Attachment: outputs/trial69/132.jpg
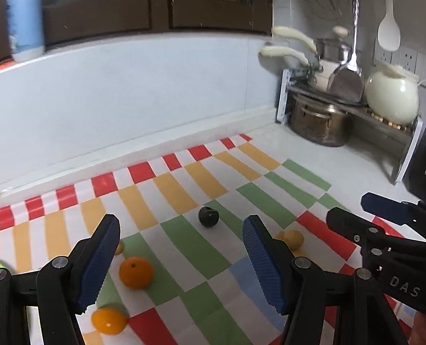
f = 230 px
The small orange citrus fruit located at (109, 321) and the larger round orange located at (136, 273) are 6.5 centimeters apart.
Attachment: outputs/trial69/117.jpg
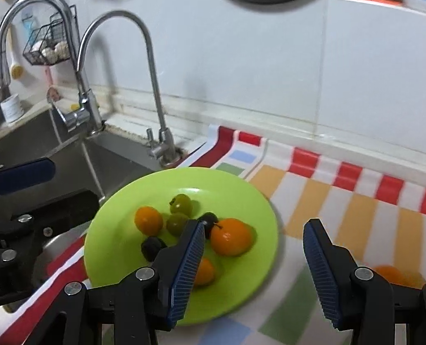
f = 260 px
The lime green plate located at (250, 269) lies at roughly 22.6 centimeters from the camera.
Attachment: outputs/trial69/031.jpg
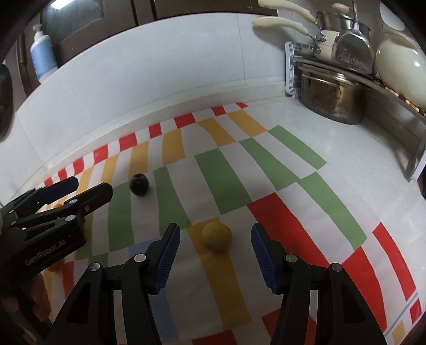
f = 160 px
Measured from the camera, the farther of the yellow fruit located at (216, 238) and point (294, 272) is the yellow fruit located at (216, 238).
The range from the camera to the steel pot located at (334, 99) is 25.2 centimeters.
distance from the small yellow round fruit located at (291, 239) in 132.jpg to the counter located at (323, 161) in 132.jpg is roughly 28.7 centimeters
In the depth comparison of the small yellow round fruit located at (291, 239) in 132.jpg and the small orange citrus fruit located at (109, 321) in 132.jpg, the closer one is the small orange citrus fruit.
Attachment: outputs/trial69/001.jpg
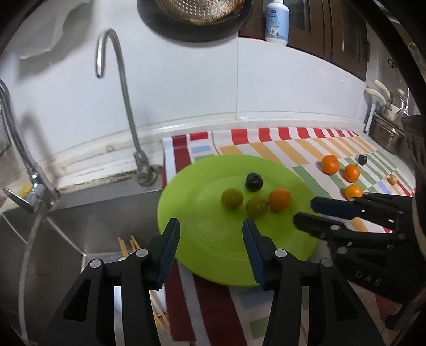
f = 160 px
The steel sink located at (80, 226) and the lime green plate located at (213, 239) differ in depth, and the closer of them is the lime green plate.
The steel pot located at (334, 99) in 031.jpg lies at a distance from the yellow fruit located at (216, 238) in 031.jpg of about 36.2 centimeters.
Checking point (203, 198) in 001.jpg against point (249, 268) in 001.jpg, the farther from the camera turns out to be point (203, 198) in 001.jpg.
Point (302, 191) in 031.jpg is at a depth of 17.3 centimeters.
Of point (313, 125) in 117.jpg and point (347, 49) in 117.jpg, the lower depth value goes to point (347, 49) in 117.jpg.
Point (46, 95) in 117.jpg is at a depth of 89.3 centimeters.
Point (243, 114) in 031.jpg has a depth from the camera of 32.0 centimeters.
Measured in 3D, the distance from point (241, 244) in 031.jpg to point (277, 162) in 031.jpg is 12.5 centimeters.
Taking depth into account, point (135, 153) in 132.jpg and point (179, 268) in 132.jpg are 24.0 centimeters apart.
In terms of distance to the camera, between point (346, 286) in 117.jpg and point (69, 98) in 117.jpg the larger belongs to point (69, 98) in 117.jpg.
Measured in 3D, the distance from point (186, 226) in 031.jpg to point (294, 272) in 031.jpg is 12.4 centimeters.
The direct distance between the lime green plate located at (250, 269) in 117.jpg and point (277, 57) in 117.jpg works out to 27.6 centimeters.
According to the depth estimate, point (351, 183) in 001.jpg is 25.1 centimeters from the camera.
